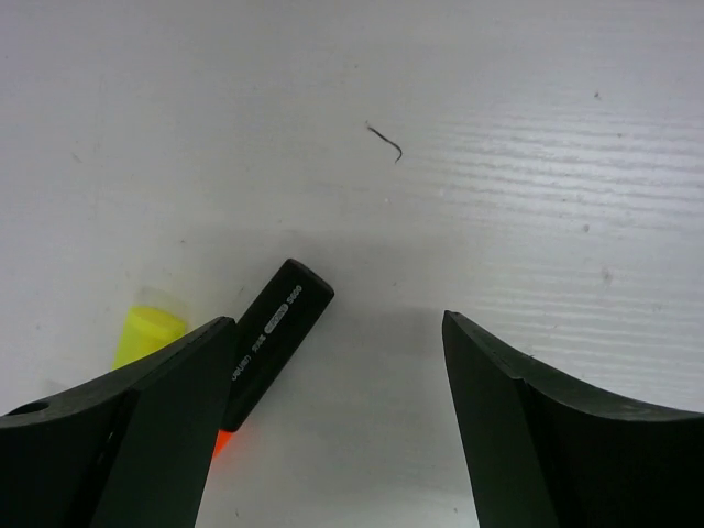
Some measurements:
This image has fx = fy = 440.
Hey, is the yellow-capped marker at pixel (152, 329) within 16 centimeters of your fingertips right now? yep
